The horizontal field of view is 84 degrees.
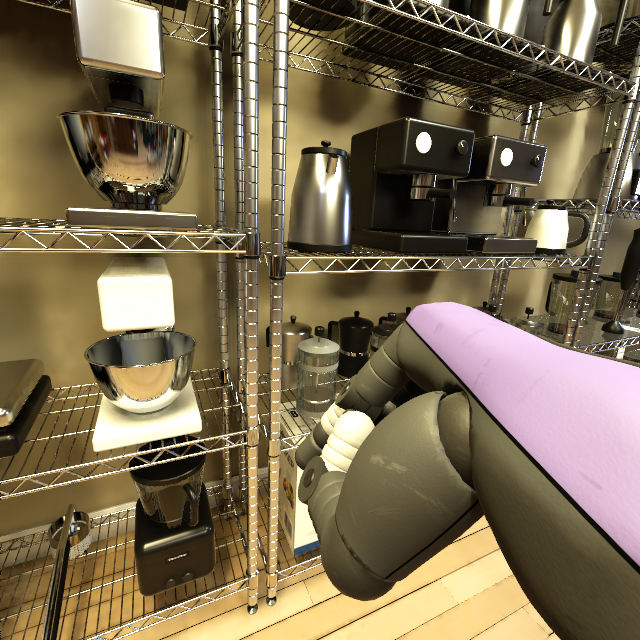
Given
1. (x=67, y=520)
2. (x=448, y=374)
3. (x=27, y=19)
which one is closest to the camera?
(x=448, y=374)

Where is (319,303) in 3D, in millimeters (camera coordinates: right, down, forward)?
(-2, -55, 1182)

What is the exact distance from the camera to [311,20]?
0.735 metres

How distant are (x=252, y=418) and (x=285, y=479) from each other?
314 millimetres

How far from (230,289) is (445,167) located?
2.167ft

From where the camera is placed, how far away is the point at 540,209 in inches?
43.23

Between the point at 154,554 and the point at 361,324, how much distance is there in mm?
750

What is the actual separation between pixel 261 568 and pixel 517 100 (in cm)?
162.9

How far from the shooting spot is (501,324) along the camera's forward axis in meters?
0.096

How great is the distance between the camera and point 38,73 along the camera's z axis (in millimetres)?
744

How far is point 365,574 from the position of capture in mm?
87

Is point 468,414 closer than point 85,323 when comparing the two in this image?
Yes

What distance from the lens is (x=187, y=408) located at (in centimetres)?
75.1

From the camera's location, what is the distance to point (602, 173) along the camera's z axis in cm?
117.2

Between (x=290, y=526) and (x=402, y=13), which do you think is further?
(x=290, y=526)

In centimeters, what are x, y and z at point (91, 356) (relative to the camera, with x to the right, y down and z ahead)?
(-45.2, 7.2, 70.0)

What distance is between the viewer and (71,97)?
776 millimetres

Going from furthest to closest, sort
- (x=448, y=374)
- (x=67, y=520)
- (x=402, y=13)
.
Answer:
(x=67, y=520) → (x=402, y=13) → (x=448, y=374)

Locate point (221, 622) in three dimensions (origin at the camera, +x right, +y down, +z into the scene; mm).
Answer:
(-244, 748, 874)

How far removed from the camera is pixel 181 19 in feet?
2.689

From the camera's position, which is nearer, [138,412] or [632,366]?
[632,366]

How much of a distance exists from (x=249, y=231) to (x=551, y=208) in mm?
954

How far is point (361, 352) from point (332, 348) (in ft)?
0.894
